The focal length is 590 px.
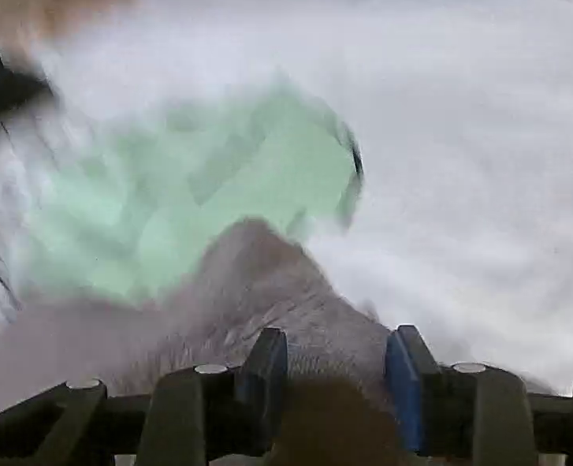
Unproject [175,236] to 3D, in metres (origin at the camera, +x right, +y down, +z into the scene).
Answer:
(-0.058, 0.002, 0.300)

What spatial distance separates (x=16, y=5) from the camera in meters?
0.708

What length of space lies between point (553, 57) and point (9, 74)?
0.443 meters

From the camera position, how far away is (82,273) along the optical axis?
293 millimetres

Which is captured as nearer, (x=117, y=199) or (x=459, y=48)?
(x=117, y=199)

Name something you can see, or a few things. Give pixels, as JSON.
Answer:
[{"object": "grey sweater", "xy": [254, 292]}]

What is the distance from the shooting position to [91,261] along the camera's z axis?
0.300 meters

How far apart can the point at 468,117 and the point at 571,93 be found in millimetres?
72

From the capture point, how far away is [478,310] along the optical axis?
0.223 metres

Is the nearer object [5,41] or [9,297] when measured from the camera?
[9,297]

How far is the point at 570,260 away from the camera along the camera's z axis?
22.8 centimetres

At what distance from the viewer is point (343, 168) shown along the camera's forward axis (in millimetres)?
327

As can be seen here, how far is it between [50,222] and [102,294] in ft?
0.297

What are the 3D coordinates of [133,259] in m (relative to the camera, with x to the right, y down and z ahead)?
(-0.078, 0.014, 0.294)

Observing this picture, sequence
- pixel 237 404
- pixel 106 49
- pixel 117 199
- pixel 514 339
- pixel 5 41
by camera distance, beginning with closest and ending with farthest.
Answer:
1. pixel 237 404
2. pixel 514 339
3. pixel 117 199
4. pixel 106 49
5. pixel 5 41

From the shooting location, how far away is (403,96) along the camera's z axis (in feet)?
1.233

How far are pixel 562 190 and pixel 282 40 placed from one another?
286 millimetres

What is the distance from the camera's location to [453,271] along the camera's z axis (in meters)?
0.242
